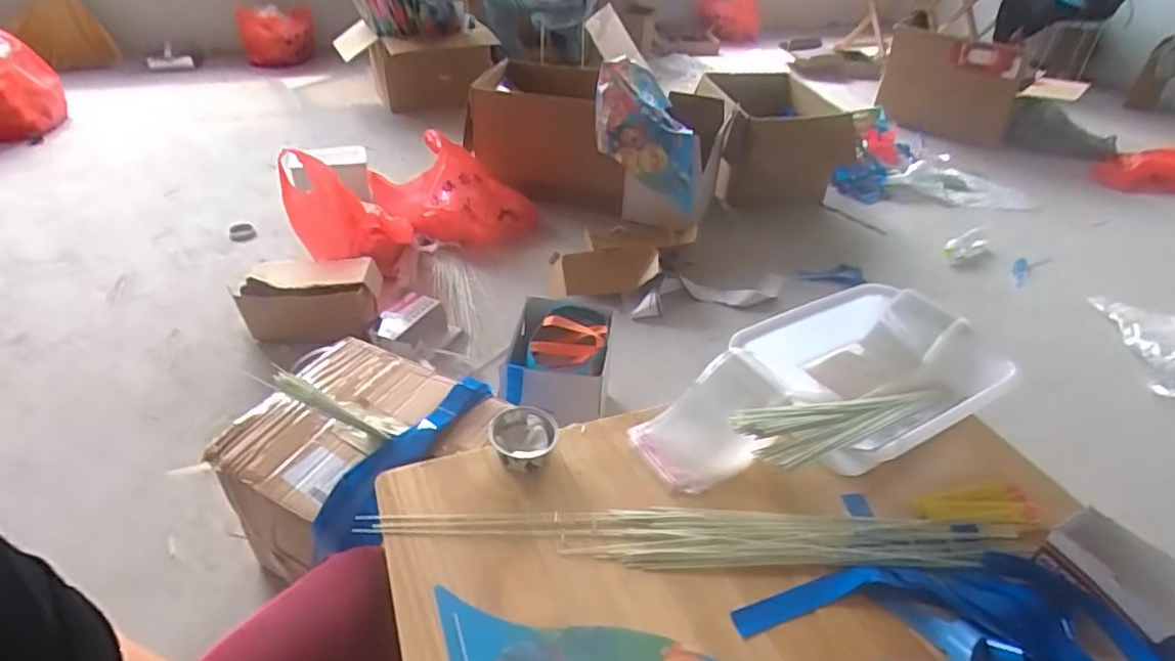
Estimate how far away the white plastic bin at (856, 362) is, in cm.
88.4
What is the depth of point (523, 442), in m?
0.762
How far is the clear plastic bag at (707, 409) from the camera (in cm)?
80.1
